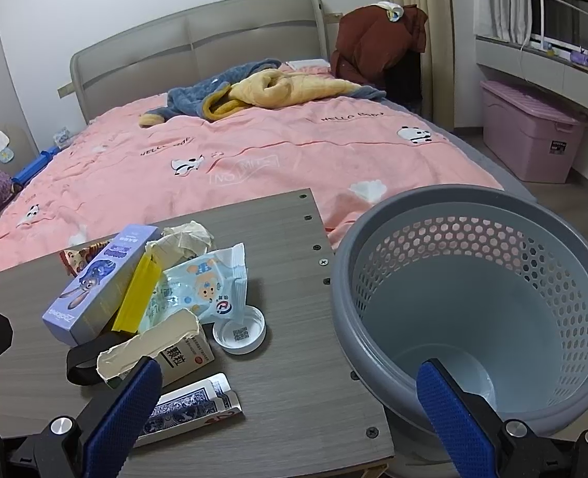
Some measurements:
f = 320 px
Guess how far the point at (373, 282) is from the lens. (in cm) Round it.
32 centimetres
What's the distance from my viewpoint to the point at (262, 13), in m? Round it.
1.82 metres
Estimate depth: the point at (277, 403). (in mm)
188 millimetres
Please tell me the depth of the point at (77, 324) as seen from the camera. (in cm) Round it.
21 centimetres
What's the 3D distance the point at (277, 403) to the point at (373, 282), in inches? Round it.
7 inches
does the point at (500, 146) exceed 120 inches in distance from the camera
no
